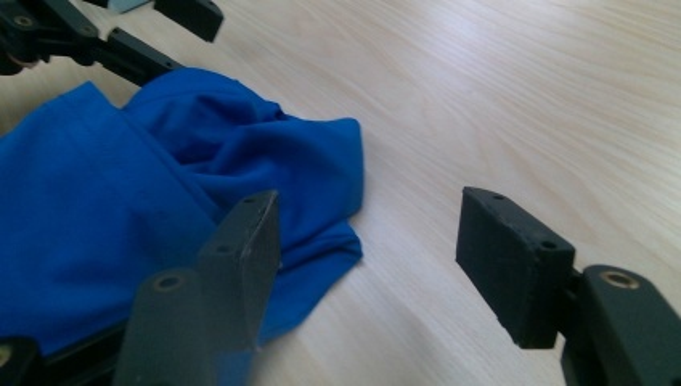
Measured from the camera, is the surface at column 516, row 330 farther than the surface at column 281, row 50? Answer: No
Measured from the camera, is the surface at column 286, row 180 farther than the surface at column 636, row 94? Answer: No
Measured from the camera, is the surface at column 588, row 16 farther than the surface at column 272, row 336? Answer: Yes
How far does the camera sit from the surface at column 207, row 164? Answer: About 155 mm
